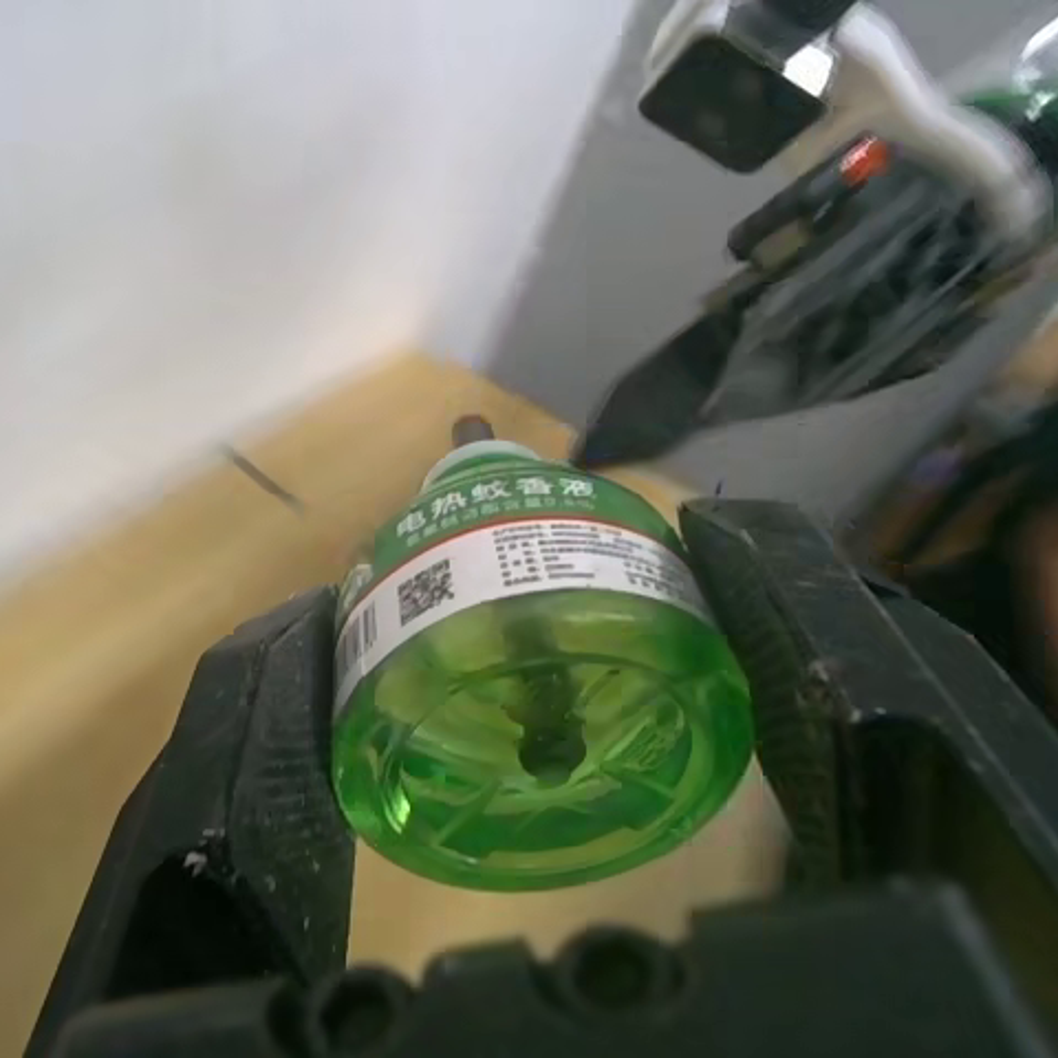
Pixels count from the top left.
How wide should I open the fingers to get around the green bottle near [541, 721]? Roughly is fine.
5 centimeters

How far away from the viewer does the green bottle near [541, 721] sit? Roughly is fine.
9 centimeters

